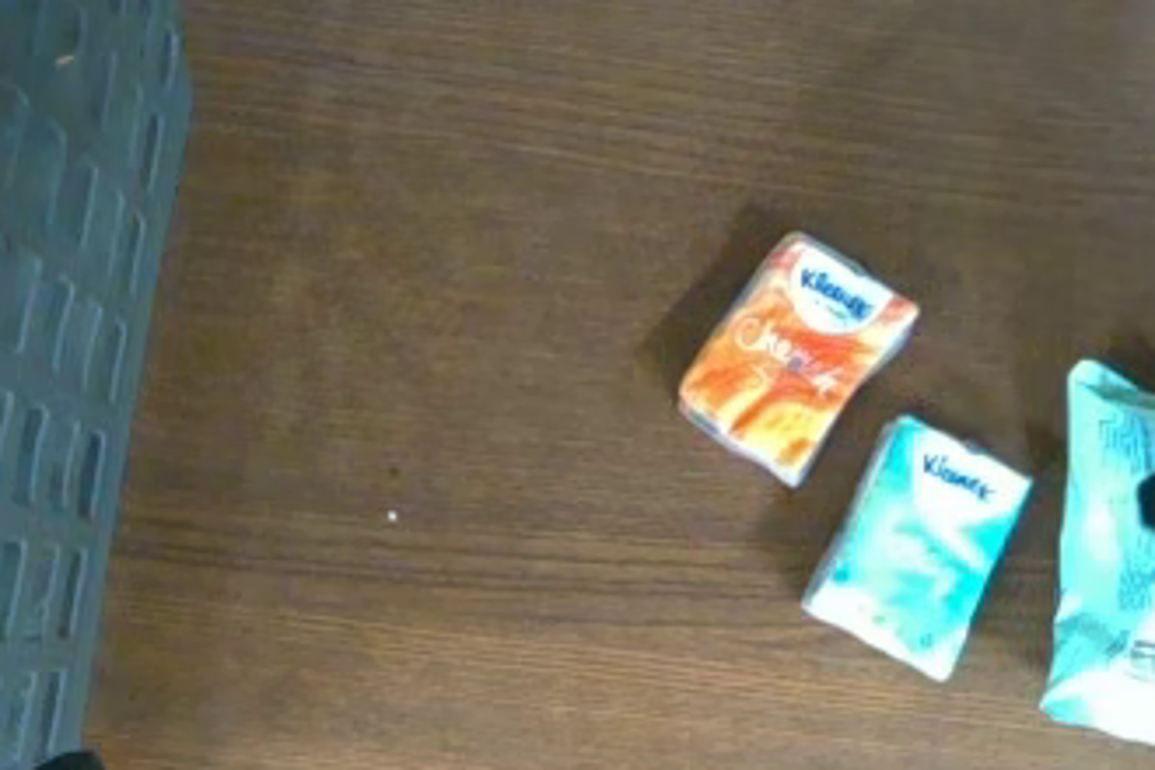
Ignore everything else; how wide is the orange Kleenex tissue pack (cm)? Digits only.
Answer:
5.0
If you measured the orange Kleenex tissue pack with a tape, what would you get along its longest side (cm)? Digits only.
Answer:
7.8
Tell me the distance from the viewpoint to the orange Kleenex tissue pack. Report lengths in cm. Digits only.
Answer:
39.8
